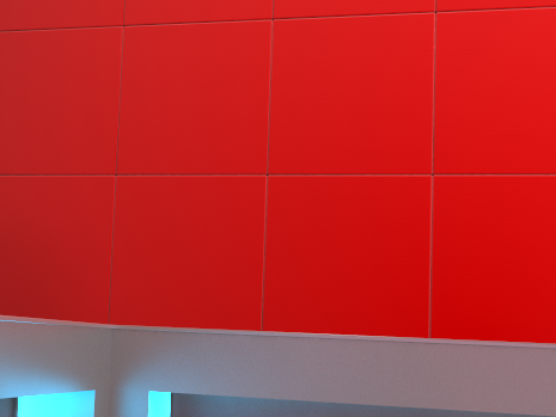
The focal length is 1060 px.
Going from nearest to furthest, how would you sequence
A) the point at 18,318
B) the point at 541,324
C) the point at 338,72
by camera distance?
the point at 18,318, the point at 541,324, the point at 338,72

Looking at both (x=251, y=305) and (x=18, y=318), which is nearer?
(x=18, y=318)

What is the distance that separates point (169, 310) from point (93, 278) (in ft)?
0.90

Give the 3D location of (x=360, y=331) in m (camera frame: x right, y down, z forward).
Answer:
(0.24, 0.37, 3.22)

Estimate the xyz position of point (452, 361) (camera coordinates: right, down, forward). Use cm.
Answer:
(38, 34, 238)

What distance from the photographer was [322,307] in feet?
10.6

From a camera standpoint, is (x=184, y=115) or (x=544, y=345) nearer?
(x=544, y=345)

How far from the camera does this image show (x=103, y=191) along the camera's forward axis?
3420 mm

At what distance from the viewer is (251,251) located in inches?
130

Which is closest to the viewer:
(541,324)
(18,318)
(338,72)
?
(18,318)

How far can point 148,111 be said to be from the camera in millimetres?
3427

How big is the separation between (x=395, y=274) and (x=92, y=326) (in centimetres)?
114

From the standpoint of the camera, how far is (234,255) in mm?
3314

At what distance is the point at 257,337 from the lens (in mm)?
2458

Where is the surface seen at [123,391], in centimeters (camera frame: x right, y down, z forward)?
(-37, 44, 250)

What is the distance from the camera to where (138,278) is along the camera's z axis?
3359 mm

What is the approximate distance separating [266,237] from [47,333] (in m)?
1.27

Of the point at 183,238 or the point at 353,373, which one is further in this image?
the point at 183,238

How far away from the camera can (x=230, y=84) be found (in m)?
3.39

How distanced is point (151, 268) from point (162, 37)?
756 millimetres

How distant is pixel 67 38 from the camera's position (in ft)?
11.5

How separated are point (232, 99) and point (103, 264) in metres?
0.67

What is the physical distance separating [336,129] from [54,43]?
1.00 metres
